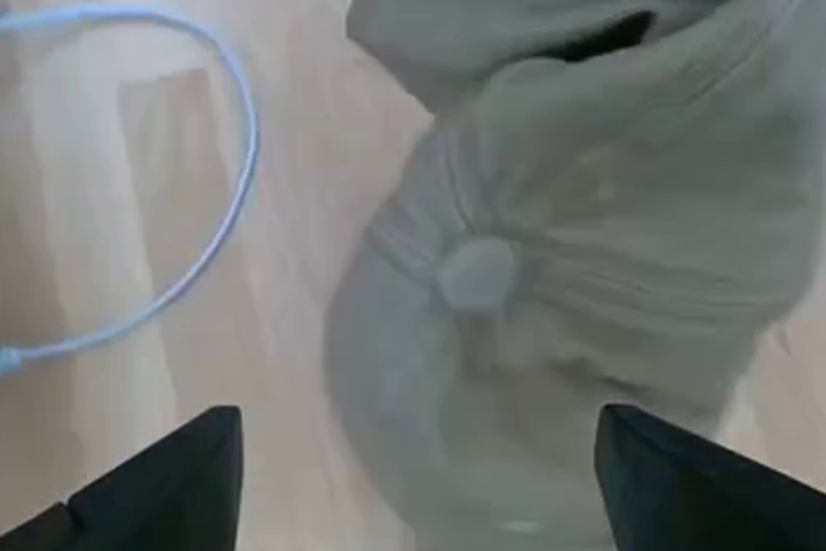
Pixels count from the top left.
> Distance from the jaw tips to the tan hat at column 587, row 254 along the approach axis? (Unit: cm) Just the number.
4.4
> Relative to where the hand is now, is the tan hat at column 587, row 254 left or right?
right
